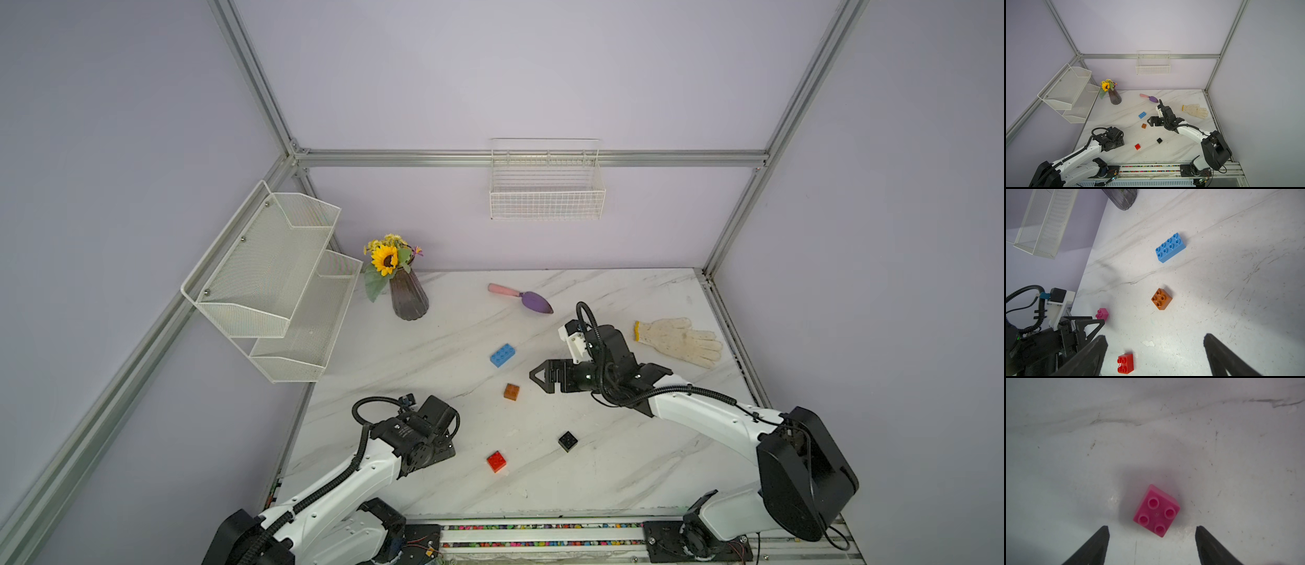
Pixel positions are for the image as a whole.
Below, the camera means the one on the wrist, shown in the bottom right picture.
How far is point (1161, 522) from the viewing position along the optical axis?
0.09m

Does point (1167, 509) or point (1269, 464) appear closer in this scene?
point (1167, 509)

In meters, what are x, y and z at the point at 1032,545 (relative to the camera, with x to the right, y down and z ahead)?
(-0.132, 0.075, 0.113)

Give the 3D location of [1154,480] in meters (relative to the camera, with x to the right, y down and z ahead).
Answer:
(-0.001, 0.009, 0.109)

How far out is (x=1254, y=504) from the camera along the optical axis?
0.12 m

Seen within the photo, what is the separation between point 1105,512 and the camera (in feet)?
0.37

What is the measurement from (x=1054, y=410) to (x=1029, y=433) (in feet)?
0.11

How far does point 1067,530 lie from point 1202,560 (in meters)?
0.13

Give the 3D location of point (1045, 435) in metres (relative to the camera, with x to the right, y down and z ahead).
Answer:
(-0.105, -0.032, 0.101)

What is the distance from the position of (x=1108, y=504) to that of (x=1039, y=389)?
118mm

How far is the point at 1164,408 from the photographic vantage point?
0.10m

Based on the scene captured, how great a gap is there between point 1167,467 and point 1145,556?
0.09 m

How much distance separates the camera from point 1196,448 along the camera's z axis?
0.11 m

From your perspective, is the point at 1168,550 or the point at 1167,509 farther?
the point at 1168,550

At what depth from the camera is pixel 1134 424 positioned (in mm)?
103

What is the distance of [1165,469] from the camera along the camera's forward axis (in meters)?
0.11

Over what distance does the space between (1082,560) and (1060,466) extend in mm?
86

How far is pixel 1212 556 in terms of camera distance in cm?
7.5

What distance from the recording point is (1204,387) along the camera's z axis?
101 millimetres

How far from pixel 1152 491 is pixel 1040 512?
0.12 m
